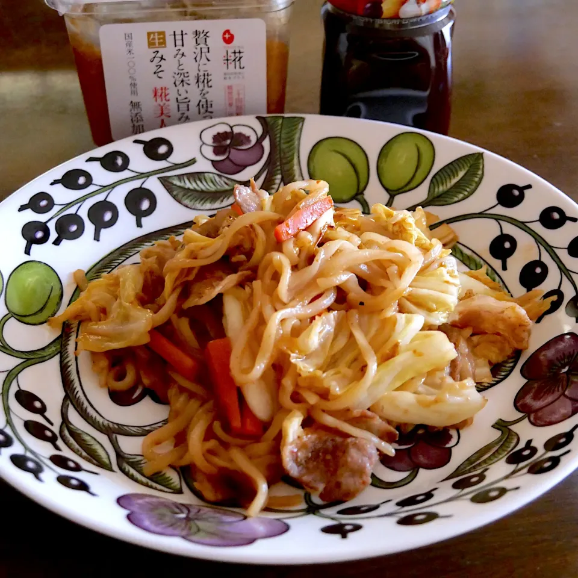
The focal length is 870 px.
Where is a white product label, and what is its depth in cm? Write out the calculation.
Pixel: (183, 71)
Edge pixels: (106, 81), (266, 62)
Span in pixels = sqrt((266 - 106)**2 + (81 - 62)**2) = 161 px
True span ~ 7.8 cm
Distance from the camera = focal length * true span / span in pixels = 870 * 7.8 / 161 = 42.1 cm
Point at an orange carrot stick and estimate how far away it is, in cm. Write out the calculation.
Pixel: (173, 355)
Edge pixels: (149, 333), (196, 375)
Span in pixels = sqrt((196 - 149)**2 + (375 - 333)**2) = 63 px
True span ~ 2.5 cm
Distance from the camera = focal length * true span / span in pixels = 870 * 2.5 / 63 = 34.5 cm
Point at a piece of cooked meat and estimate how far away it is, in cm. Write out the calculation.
Pixel: (330, 463)
Edge pixels: (282, 454), (371, 472)
Span in pixels = sqrt((371 - 282)**2 + (472 - 454)**2) = 91 px
True span ~ 3.1 cm
Distance from the camera = focal length * true span / span in pixels = 870 * 3.1 / 91 = 29.6 cm
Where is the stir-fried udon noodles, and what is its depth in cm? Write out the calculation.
Pixel: (296, 339)
Edge pixels: (79, 350), (545, 307)
Span in pixels = sqrt((545 - 79)**2 + (350 - 307)**2) = 468 px
True span ~ 17.9 cm
Distance from the camera = focal length * true span / span in pixels = 870 * 17.9 / 468 = 33.3 cm
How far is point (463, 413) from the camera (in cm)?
31.6
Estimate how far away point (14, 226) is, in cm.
36.7
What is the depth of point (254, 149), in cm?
42.4
